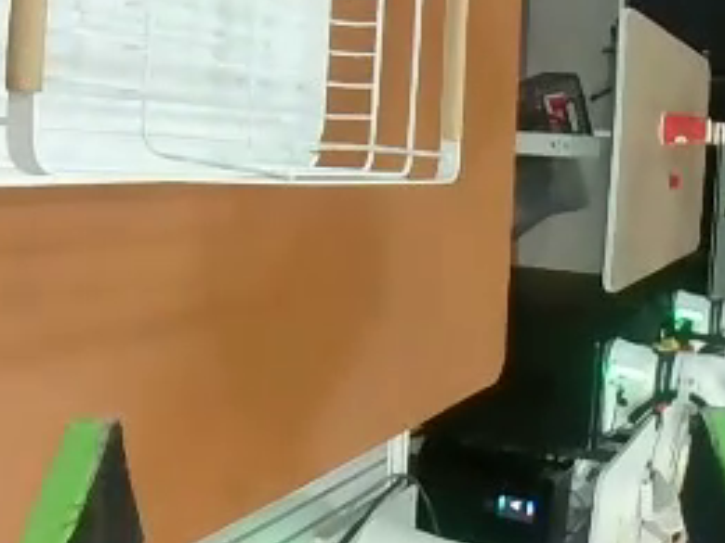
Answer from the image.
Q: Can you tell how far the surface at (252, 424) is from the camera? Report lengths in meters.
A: 0.773 m
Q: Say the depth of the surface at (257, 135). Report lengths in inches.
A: 29.1 in
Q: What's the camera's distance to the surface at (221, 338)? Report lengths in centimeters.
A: 72.6 cm
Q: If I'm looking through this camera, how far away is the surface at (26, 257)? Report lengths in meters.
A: 0.546 m
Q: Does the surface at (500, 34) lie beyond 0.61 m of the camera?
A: yes
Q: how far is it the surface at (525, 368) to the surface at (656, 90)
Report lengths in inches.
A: 27.7 in
